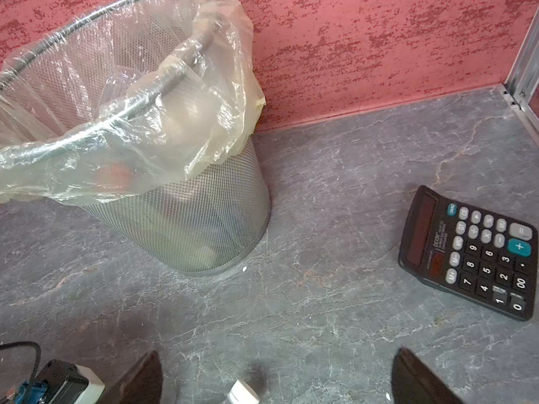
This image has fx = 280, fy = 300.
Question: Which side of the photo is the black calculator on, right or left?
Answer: Right.

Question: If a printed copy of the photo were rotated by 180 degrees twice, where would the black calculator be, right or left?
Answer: Right.

